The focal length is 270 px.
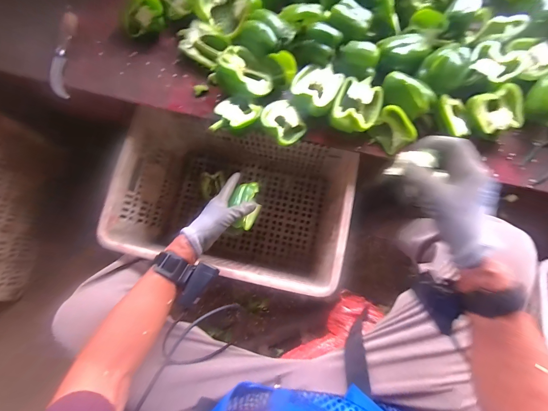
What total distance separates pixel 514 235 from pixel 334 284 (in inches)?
12.35

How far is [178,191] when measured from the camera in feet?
3.38

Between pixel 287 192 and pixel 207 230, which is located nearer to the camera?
pixel 207 230

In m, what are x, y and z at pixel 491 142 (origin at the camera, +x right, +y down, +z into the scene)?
(0.461, -0.134, 0.573)

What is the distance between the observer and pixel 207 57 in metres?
0.63

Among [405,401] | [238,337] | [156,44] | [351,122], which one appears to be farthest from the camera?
[238,337]

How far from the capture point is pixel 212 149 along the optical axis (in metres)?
0.96

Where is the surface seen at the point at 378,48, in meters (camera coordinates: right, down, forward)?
(0.211, -0.316, 0.544)

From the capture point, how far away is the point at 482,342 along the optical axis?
30.1 centimetres

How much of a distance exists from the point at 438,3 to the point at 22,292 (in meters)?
1.63

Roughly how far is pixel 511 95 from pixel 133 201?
906 millimetres

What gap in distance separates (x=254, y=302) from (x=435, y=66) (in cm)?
77.6

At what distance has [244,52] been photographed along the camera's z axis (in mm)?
556

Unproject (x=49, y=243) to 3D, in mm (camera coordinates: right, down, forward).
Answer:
(-949, 161, 1140)

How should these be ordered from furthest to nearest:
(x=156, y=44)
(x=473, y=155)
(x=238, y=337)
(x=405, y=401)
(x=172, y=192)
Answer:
1. (x=172, y=192)
2. (x=238, y=337)
3. (x=156, y=44)
4. (x=405, y=401)
5. (x=473, y=155)

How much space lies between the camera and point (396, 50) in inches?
21.15

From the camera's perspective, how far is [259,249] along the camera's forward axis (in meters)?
0.90

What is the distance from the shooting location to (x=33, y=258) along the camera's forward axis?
1.07 metres

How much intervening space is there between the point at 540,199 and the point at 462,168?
1.01 meters

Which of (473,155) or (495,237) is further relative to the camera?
(495,237)

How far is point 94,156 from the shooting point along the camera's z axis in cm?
165.7

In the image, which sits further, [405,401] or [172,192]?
[172,192]

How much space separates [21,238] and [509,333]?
57.15 inches
